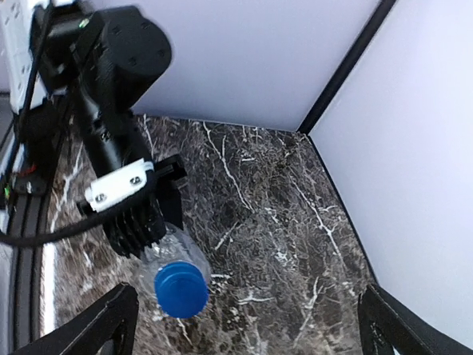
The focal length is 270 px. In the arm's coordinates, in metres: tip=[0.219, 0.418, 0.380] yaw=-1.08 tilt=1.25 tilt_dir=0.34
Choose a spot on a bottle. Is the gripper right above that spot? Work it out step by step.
Bottle: at (174, 269)
Spot straight below the gripper: (153, 352)
Gap right in the image ~ -0.023 m, after correcting for the viewing angle (in raw pixels, the point is right of the landing spot)
Gap up in the image ~ 0.028 m
Image right, in the arm's axes = (cos(yaw), sin(yaw)) = (cos(-1.08), sin(-1.08)) = (0.471, -0.882)
Image up, in the arm's axes = (-sin(yaw), cos(yaw)) = (0.882, 0.471)
Move = gap right * image right + gap up * image up = -0.023 * (0.471, -0.882) + 0.028 * (0.882, 0.471) = (0.014, 0.033) m
Goal = tip + move = (0.219, 0.418) + (0.014, 0.033) = (0.233, 0.451) m
Length of the move = sqrt(0.014**2 + 0.033**2) = 0.036 m
Lined up (within 0.02 m)? 0.036 >= 0.02, so no
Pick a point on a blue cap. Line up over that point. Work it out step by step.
Blue cap: at (180, 283)
Spot straight below the gripper: (153, 352)
Gap right in the image ~ -0.018 m, after correcting for the viewing angle (in raw pixels, the point is right of the landing spot)
Gap up in the image ~ 0.021 m
Image right, in the arm's axes = (cos(yaw), sin(yaw)) = (cos(-1.08), sin(-1.08)) = (0.471, -0.882)
Image up, in the arm's axes = (-sin(yaw), cos(yaw)) = (0.882, 0.471)
Move = gap right * image right + gap up * image up = -0.018 * (0.471, -0.882) + 0.021 * (0.882, 0.471) = (0.010, 0.026) m
Goal = tip + move = (0.219, 0.418) + (0.010, 0.026) = (0.229, 0.444) m
Length of the move = sqrt(0.010**2 + 0.026**2) = 0.028 m
Lined up to begin with (within 0.02 m)? 0.028 >= 0.02, so no
